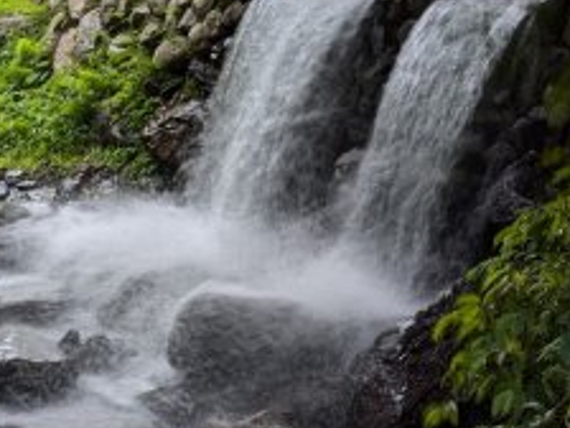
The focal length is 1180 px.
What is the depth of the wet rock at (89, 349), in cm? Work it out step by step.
Opposite edges: (58, 349), (120, 349)
True size ≈ 33.1 cm
Apparent size = 120 − 58 = 62 px
Depth = focal length × true size / apparent size = 1180 × 33.1 / 62 = 630.0 cm
